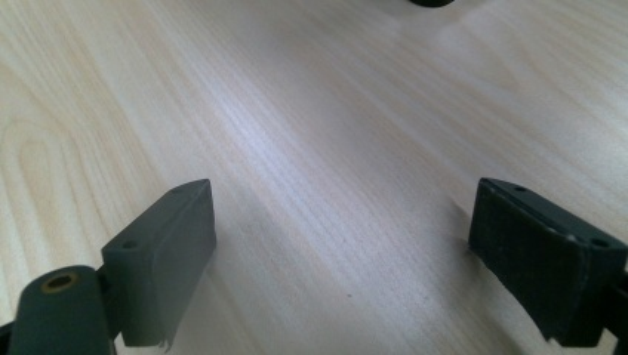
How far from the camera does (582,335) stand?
2.39 inches

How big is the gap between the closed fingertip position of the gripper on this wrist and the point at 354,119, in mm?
31

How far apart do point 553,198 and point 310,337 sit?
91mm

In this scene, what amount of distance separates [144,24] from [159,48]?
19 mm

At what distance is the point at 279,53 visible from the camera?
13.8 centimetres

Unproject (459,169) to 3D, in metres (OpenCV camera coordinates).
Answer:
(0.051, -0.003, 0.112)

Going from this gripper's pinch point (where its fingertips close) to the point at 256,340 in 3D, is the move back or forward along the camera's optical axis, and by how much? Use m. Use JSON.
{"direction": "back", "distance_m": 0.023}

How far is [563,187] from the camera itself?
10.8 cm

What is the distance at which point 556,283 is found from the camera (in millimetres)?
62

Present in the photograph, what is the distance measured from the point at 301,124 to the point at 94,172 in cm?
7.6

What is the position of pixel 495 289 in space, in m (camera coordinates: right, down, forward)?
(0.053, 0.033, 0.094)

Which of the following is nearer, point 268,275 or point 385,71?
point 268,275

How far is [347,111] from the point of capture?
124mm

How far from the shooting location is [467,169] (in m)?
0.112

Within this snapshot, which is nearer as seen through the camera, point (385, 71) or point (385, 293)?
point (385, 293)

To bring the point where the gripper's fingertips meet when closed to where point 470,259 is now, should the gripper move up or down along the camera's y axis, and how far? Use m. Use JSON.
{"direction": "down", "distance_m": 0.019}

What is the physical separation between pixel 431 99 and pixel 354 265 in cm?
7.2

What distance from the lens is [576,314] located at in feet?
0.195

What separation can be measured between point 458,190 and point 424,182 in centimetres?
1.1

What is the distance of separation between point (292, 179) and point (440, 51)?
0.285ft

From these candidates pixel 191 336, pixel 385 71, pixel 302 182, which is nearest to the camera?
pixel 191 336

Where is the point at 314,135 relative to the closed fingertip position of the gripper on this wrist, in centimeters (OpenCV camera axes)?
(-0.8, -2.2, 0.7)

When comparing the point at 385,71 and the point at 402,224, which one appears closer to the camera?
the point at 402,224

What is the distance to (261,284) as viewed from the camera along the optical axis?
96 millimetres

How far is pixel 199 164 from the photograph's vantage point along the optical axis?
11.5 centimetres

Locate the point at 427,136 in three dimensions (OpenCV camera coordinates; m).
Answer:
(0.042, -0.015, 0.118)

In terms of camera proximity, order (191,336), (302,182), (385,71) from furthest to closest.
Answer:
(385,71)
(302,182)
(191,336)
